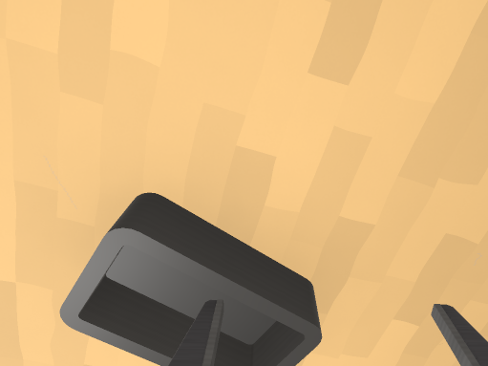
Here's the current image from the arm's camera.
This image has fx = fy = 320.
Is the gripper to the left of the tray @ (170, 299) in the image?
nope
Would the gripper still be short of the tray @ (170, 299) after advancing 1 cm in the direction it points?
yep
